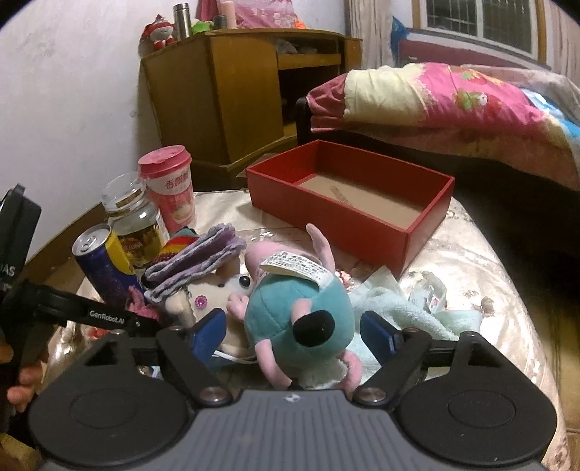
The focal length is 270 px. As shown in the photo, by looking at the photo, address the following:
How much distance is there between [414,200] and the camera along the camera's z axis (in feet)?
1.38

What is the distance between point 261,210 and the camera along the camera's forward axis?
44.9 centimetres

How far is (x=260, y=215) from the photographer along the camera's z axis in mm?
438

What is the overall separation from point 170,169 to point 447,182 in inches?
15.83

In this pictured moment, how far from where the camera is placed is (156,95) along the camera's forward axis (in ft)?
3.00

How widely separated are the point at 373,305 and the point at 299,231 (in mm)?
180

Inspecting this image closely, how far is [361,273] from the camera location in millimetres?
322

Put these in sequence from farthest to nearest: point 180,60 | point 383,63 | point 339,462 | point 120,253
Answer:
1. point 383,63
2. point 180,60
3. point 120,253
4. point 339,462

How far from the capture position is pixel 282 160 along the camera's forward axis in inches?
18.46

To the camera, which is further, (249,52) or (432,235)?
(249,52)

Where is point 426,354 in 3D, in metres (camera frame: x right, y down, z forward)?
(0.045, 0.035, 0.079)

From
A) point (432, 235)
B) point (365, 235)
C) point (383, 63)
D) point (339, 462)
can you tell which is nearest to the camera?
point (339, 462)

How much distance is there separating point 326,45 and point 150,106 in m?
1.02

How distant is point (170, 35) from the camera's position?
785 millimetres

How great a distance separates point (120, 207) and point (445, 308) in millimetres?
402

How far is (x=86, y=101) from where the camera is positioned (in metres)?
0.70

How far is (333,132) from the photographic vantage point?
0.59m

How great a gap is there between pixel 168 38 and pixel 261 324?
1257mm

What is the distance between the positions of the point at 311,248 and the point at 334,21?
2766 mm

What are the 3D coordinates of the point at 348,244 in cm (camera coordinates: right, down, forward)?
(7.1, -1.0, 33.9)

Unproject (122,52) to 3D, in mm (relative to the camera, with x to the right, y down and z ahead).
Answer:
(-711, -833, 720)

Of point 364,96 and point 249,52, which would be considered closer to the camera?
point 364,96
